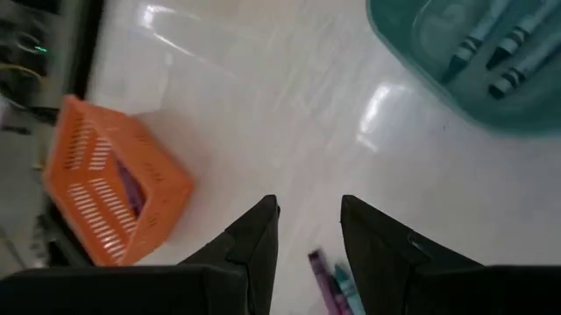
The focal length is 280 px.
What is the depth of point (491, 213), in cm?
15.6
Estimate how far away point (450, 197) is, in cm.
16.5
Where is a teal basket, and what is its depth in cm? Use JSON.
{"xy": [422, 26], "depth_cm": 16.7}
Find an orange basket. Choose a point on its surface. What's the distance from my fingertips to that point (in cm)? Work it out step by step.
Where the fingertips would meet: pixel (309, 210), depth ≈ 11.0 cm
Orange basket: pixel (90, 189), depth ≈ 31.5 cm
Ahead = object depth − fingertip depth = 31.5 − 11.0 = 20.5 cm
Right of the fingertips ≈ -22.5 cm
Down from the fingertips ≈ 1.3 cm
Distance = √(ahead² + right² + down²) = √(20.5² + (-22.5)² + 1.3²) = 30.5 cm
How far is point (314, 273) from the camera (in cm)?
21.3
